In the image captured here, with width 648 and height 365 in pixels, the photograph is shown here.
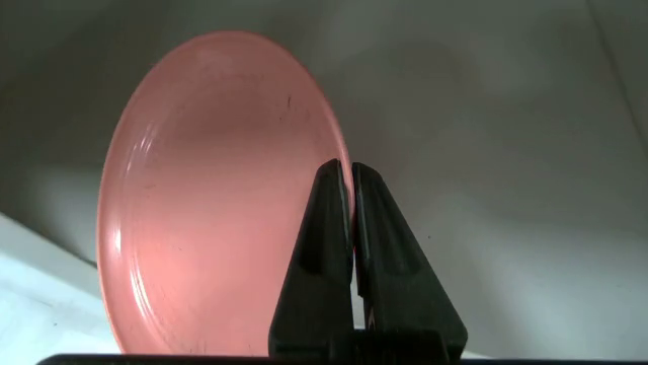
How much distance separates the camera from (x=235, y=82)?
0.493ft

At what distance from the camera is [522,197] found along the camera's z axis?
0.217m

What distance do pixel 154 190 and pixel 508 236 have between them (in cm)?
20.7

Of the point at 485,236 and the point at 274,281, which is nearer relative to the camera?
the point at 274,281

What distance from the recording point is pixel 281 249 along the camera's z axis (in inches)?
5.87

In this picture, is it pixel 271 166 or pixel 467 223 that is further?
pixel 467 223

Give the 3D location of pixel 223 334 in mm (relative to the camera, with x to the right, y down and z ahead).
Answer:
(-47, 70, 154)

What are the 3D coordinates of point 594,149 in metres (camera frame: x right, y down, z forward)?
(0.188, -0.024, 0.230)

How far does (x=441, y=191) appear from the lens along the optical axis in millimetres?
226

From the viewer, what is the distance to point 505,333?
0.543 feet

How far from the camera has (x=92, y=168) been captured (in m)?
0.279

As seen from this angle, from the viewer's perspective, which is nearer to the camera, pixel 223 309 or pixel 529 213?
pixel 223 309

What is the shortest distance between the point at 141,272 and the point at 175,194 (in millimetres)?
46

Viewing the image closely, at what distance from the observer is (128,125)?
0.178 metres

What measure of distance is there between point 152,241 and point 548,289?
0.212 metres

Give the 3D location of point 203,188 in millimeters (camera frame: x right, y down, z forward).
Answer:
(-62, 2, 169)

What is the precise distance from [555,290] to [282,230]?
0.147 m

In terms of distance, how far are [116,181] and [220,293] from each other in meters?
0.087

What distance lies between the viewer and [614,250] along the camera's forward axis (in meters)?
0.185

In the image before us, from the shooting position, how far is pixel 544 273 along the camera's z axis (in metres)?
0.182

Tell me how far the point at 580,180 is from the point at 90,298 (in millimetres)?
346
